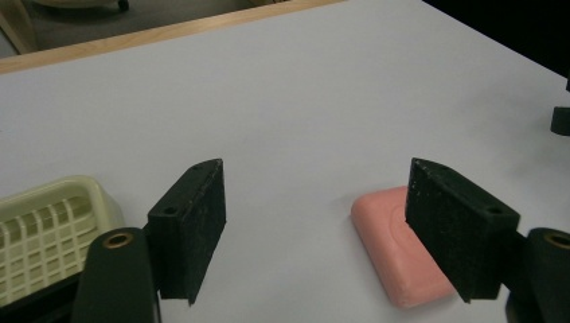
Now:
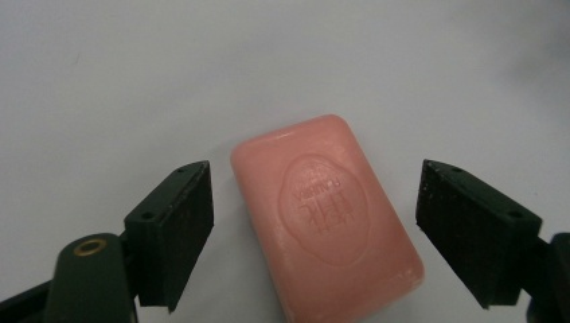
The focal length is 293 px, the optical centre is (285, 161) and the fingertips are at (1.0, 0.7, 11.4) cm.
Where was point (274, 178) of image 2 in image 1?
[386, 214]
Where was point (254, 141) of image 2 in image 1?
[372, 194]
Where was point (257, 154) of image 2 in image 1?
[376, 200]
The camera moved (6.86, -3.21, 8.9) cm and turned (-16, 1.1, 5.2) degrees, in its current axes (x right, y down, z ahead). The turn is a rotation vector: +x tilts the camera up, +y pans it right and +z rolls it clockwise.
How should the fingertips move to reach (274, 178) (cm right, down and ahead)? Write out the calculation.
Match in image 1: (386, 214)
Lens distortion: small
Without the rotation = (386, 214) rotated by (16, -1.1, -5.2) degrees = (380, 123)
Disparity in x = 380 − 274 = 106 px
Pixels from centre = 380 − 285 = 95 px
Depth = (focal length × move right − pixels from centre × move ahead) ÷ disparity = (293 × 6.86 − 95 × 8.9) ÷ 106 = (2009.98 − 845.5) ÷ 106 = 1164.48 ÷ 106 = 11.0 cm
Right of the camera = (x − centre x) × depth ÷ focal length = (274 − 285) × 11.0 ÷ 293 = -0.4 cm
Down from the camera = (y − centre y) × depth ÷ focal length = (178 − 161) × 11.0 ÷ 293 = 0.6 cm
From the fingertips = (right, down, depth) − fingertips = (-0.4, 0.6, 11.0) − (1.0, 0.7, 11.4) = (-1.4, -0.1, -0.4) cm
If I closed now, would that point be between the fingertips? yes
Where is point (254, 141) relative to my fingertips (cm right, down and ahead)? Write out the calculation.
Match in image 1: (372, 194)
Lens distortion: small
Without the rotation = (372, 194) rotated by (16, -1.1, -5.2) degrees = (366, 104)
Disparity in x = 366 − 254 = 112 px
Pixels from centre = 366 − 285 = 81 px
Depth = (focal length × move right − pixels from centre × move ahead) ÷ disparity = (293 × 6.86 − 81 × 8.9) ÷ 112 = (2009.98 − 720.9) ÷ 112 = 1289.08 ÷ 112 = 11.5 cm
Right of the camera = (x − centre x) × depth ÷ focal length = (254 − 285) × 11.5 ÷ 293 = -1.2 cm
Down from the camera = (y − centre y) × depth ÷ focal length = (141 − 161) × 11.5 ÷ 293 = -0.8 cm
From the fingertips = (right, down, depth) − fingertips = (-1.2, -0.8, 11.5) − (1.0, 0.7, 11.4) = (-2.2, -1.5, 0.1) cm
If I closed now, would that point be between the fingertips? maybe
